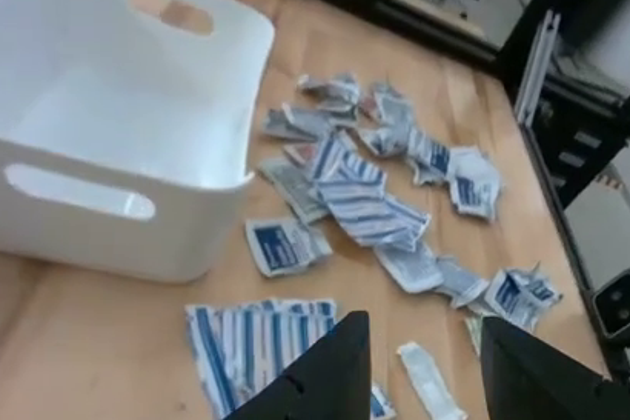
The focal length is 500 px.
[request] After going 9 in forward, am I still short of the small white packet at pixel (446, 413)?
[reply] No.
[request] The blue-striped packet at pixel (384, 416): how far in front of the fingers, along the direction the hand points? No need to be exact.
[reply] 5 in.
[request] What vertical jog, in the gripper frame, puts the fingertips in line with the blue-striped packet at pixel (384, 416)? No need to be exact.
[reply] 5 in down.
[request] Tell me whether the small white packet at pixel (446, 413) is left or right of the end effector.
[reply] Right.
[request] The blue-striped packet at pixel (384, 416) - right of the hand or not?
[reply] No.
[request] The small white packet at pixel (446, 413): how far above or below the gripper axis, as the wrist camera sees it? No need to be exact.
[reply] 5 in down.
